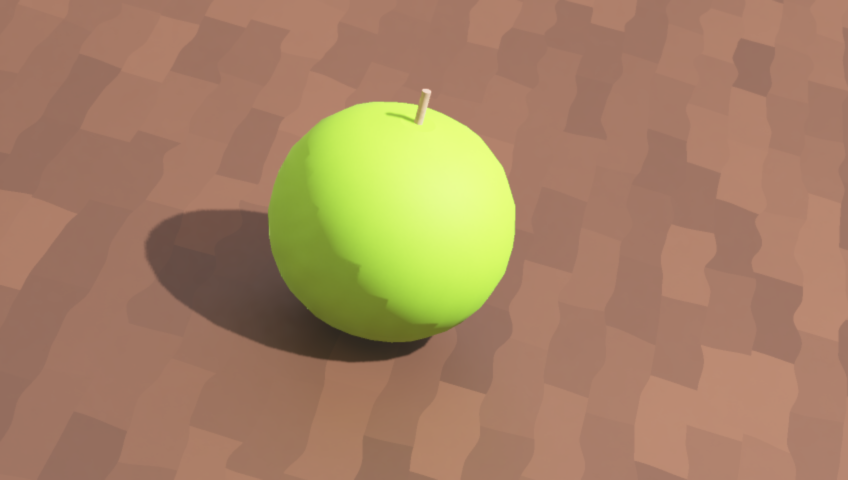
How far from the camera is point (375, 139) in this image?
2.078ft

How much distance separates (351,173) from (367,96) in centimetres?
17.1

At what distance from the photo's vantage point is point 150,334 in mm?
639

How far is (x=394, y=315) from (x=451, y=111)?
7.08 inches

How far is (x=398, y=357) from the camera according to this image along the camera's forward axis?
0.659m

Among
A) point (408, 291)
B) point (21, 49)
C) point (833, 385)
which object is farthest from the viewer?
point (21, 49)

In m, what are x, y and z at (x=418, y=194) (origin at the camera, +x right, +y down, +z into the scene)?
(-0.001, -0.012, 0.625)

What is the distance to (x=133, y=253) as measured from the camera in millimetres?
673

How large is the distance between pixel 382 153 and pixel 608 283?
12.3cm

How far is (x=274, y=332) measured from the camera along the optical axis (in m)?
0.654

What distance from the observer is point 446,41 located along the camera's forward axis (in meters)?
0.850

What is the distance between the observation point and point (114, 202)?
2.280ft

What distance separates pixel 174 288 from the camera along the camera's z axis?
0.662m

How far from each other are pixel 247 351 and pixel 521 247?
122 mm

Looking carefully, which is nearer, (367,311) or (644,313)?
(367,311)

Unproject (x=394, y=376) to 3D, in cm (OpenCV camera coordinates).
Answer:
(-0.8, 3.8, 65.0)

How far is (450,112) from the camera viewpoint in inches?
31.54

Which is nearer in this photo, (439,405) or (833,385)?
(439,405)

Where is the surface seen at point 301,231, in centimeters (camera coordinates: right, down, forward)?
(-3.4, -0.2, 63.3)

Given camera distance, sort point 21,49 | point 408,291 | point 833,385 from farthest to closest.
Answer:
point 21,49 → point 833,385 → point 408,291

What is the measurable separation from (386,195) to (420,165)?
1.3cm

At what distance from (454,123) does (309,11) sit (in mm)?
206

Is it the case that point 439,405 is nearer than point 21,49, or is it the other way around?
point 439,405
